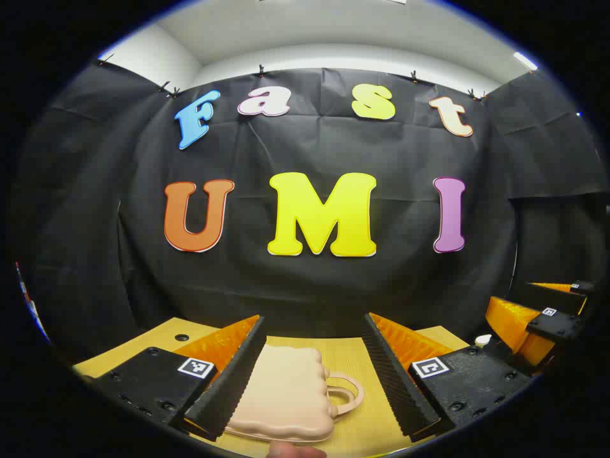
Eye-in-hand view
Q1. Need depth of the desk at pixel x=352, y=356 from the camera. Use a full sentence.
A1. The estimated depth of the desk at pixel x=352, y=356 from the camera is 0.463 m.

Q2. Estimate the camera's range to the point at x=467, y=319. Use a full sentence.
A2. The picture puts the point at x=467, y=319 at a depth of 0.517 m.

Q3. The point at x=347, y=371 or the point at x=402, y=228, farther from camera? Use a full sentence.
A3. Between the point at x=402, y=228 and the point at x=347, y=371, the one that lies farther from the camera is the point at x=402, y=228.

